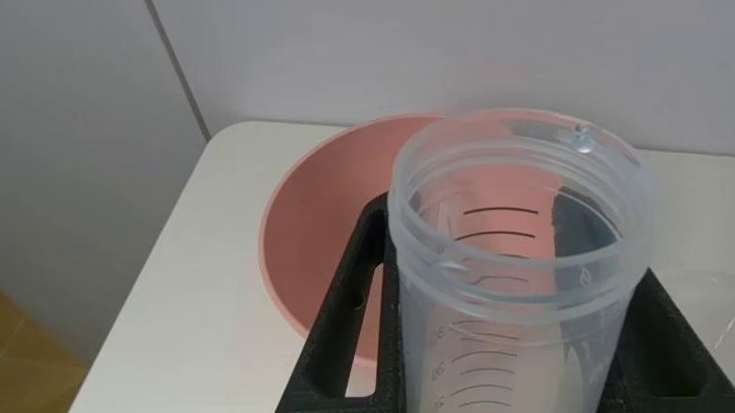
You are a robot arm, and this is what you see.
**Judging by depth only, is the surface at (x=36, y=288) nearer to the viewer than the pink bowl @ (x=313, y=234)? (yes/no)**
No

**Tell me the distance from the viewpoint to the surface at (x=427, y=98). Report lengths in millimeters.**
Roughly 406 millimeters

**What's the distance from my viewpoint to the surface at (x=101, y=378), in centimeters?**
Roughly 34.6 centimeters

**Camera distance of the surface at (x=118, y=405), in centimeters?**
Roughly 33.5 centimeters

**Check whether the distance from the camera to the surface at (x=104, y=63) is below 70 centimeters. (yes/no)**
Yes

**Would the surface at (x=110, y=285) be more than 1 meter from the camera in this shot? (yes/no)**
No

